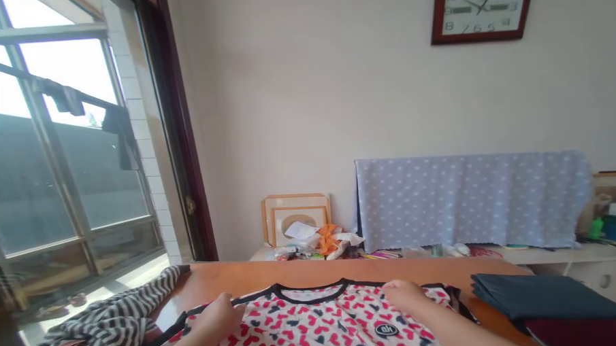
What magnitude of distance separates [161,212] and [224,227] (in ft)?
1.611

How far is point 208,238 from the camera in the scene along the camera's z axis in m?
1.331

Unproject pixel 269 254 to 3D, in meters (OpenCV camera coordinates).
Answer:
(-0.259, 0.714, 1.328)

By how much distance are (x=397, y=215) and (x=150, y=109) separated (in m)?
1.552

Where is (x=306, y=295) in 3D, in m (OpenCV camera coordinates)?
(-0.004, 0.430, 0.503)

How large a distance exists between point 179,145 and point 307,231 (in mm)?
990

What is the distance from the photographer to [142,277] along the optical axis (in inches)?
84.83

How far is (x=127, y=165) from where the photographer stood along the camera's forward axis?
216.3 cm

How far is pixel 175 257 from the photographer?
1.379 meters

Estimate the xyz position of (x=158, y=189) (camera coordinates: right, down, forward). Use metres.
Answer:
(-0.909, 0.141, 1.331)

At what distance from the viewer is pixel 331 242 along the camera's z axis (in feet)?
3.984

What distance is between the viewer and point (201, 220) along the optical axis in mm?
1319

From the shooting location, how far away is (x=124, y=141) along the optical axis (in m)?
2.193

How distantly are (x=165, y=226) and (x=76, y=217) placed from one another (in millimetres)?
1747

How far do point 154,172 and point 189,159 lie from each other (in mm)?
241

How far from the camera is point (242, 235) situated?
1785 millimetres

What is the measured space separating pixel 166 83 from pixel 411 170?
1419 millimetres

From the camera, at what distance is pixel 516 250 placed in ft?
4.118
